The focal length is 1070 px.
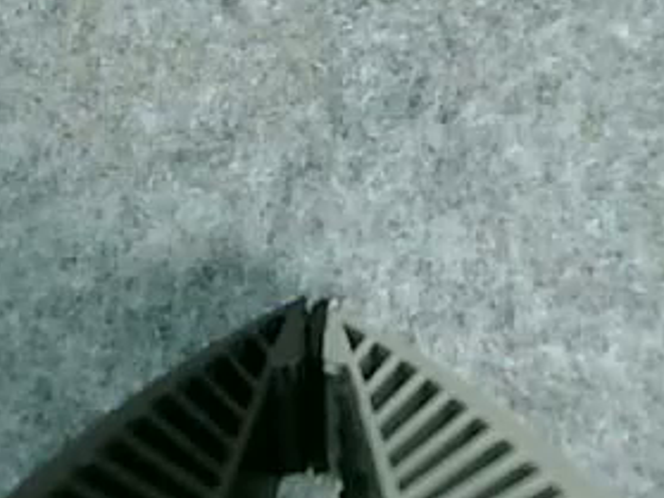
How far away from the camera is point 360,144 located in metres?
0.138

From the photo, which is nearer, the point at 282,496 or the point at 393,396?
the point at 393,396

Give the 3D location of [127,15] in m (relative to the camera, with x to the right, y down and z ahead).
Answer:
(-0.028, -0.032, 0.145)

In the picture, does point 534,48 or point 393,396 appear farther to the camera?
point 534,48

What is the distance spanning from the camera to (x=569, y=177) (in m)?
0.133

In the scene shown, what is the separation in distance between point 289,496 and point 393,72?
0.056 metres

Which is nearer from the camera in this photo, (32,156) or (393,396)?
(393,396)

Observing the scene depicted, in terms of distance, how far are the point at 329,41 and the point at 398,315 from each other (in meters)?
0.037

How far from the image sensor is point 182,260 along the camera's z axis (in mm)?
143

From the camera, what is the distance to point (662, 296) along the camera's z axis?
13.1 cm

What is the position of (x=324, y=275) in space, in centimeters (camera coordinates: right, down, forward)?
(-0.1, 0.3, 13.9)

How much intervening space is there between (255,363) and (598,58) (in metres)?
0.057

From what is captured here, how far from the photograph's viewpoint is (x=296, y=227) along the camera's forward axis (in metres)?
0.140

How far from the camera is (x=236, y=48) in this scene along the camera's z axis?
0.142m

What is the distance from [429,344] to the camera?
5.36 inches

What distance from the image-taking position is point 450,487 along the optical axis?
99 millimetres

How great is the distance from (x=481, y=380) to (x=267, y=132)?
0.042m

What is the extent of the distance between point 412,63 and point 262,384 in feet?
0.154

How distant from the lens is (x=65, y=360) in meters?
0.146

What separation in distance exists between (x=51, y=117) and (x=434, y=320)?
0.193 ft

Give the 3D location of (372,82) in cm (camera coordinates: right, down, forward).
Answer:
(0.5, -2.2, 13.8)
